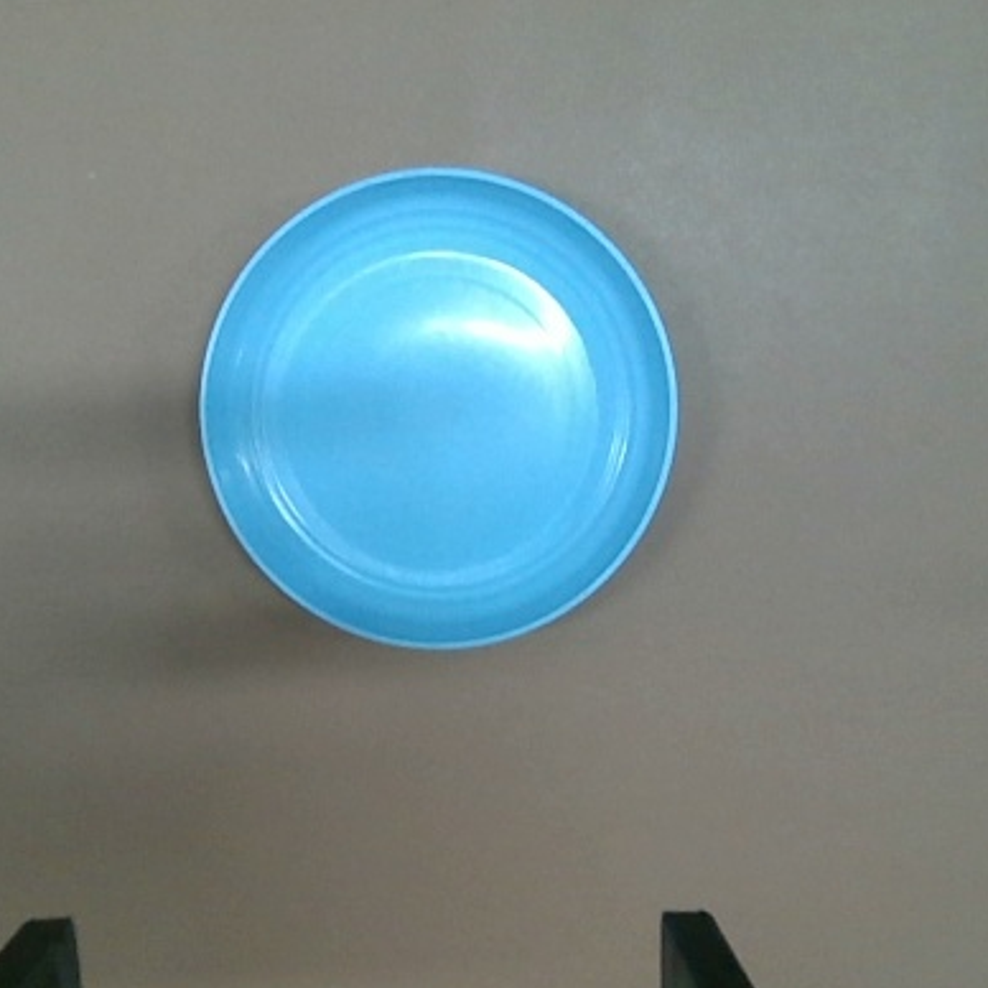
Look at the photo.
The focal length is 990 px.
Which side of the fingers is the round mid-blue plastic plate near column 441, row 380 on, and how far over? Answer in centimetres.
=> 1.5 cm to the right
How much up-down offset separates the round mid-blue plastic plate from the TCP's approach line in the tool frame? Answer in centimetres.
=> 11.0 cm up
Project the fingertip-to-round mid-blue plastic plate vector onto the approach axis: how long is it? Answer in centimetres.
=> 27.2 cm
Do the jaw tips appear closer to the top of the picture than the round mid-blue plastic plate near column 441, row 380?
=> no
